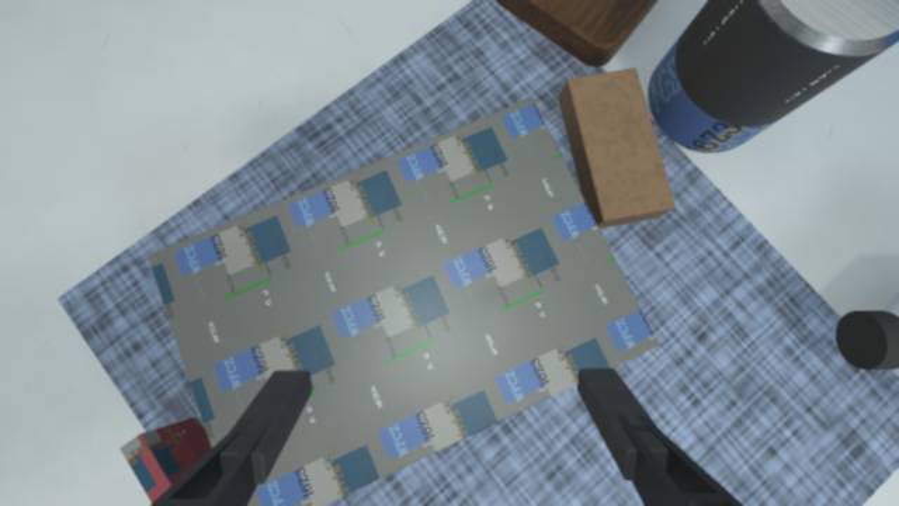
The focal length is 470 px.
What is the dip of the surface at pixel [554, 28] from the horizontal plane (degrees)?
Around 89°.

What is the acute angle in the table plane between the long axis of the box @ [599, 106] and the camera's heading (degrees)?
Around 15°.

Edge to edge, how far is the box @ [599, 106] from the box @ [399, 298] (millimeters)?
Around 15 mm.

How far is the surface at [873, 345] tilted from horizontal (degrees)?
Around 90°.

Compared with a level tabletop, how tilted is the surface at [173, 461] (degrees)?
Around 90°.

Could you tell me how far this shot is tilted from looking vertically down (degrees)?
Around 11°.

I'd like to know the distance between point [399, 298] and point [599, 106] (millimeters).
Around 163 mm.

